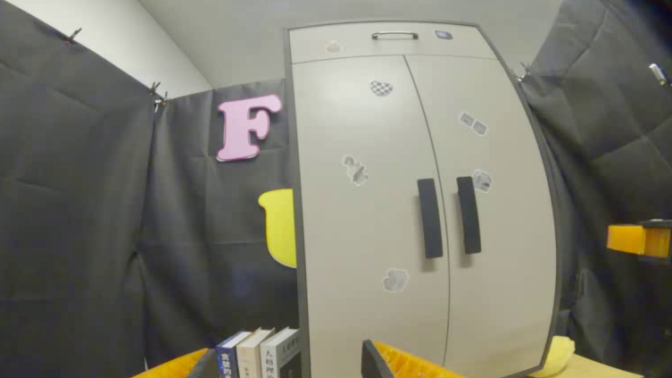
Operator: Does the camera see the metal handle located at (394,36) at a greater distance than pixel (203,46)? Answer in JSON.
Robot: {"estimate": false}
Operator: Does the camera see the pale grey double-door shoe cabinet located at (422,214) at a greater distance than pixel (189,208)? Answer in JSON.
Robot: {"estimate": false}
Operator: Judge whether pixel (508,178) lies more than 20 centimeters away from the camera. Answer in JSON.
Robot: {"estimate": true}
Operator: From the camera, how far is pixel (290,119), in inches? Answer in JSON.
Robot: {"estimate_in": 21.9}
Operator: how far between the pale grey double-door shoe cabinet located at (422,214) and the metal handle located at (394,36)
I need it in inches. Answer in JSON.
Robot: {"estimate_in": 19.4}
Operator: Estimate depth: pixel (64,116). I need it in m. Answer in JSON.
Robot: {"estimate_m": 0.578}
